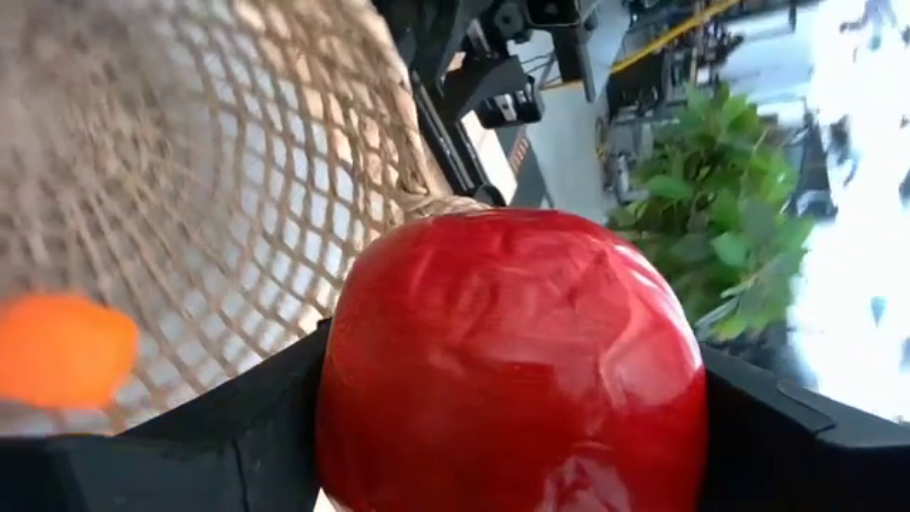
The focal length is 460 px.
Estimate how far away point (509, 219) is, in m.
0.092
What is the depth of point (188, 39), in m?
0.329
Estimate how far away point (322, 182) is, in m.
0.354
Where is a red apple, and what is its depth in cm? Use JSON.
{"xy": [514, 390], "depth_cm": 7.0}
